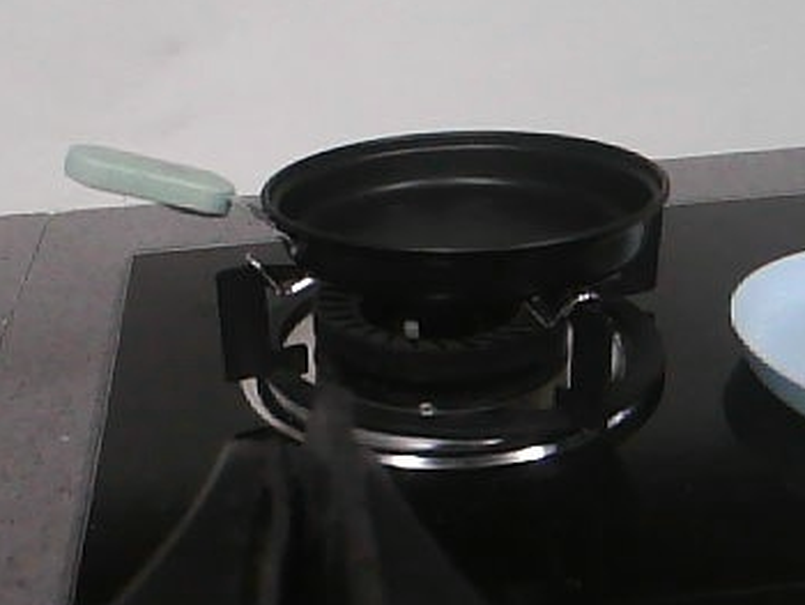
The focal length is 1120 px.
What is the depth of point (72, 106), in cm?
72.1
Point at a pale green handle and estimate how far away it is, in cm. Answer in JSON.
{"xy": [106, 169], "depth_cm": 41.7}
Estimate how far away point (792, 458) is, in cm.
42.0
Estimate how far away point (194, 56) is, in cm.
71.6
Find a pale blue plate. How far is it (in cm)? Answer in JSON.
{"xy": [801, 307], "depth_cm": 51.7}
